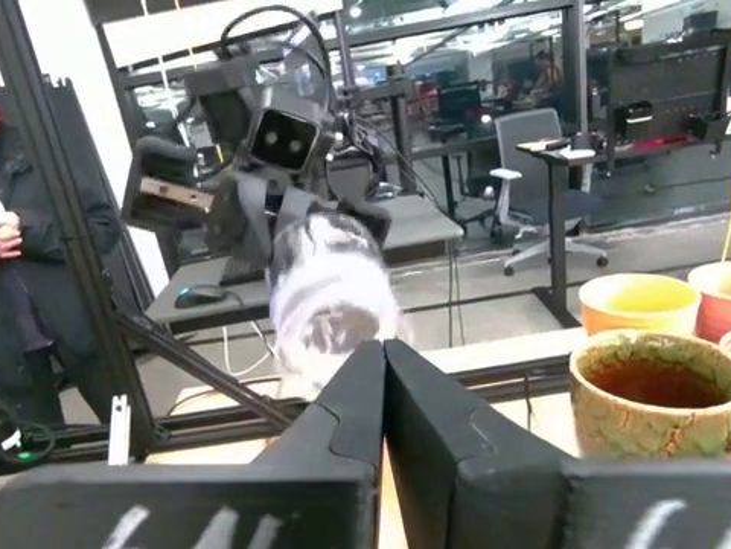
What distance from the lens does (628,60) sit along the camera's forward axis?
206.1 cm

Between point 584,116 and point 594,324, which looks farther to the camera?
point 584,116

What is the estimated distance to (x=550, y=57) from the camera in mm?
3563

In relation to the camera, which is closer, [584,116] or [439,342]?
[439,342]

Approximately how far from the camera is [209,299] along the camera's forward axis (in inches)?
47.26

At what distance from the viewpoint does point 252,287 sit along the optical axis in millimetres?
1263

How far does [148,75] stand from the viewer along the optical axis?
129.69 inches

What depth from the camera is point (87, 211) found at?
25.77 inches

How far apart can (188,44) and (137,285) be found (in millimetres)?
1676

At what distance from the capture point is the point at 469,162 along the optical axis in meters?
3.76

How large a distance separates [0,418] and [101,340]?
0.23 metres

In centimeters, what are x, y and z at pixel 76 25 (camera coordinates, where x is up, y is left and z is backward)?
(159.8, 185.4, -304.7)

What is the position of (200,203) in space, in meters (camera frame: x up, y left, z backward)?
(0.048, 0.112, -0.328)

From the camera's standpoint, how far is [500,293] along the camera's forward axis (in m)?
3.16

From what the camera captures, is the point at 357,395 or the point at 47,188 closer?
the point at 357,395

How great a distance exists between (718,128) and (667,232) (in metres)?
1.75

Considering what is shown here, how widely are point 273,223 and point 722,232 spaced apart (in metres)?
4.06
